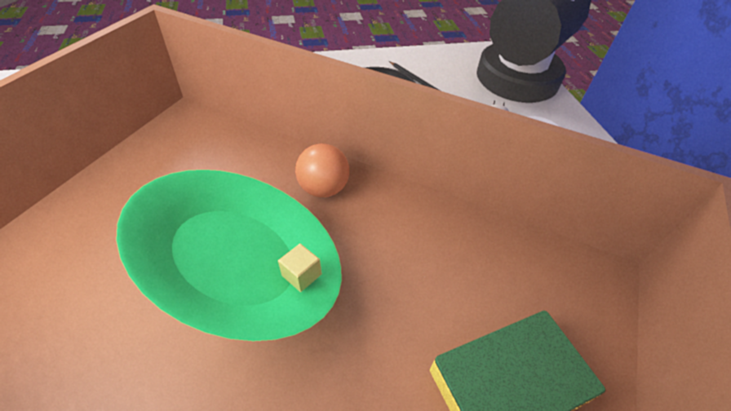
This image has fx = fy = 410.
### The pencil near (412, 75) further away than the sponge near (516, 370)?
Yes

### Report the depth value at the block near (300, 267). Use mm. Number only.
313

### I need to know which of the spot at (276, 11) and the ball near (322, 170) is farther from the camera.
spot at (276, 11)

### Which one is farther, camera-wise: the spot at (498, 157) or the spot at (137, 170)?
spot at (137, 170)

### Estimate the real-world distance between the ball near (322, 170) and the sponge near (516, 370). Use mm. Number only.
244

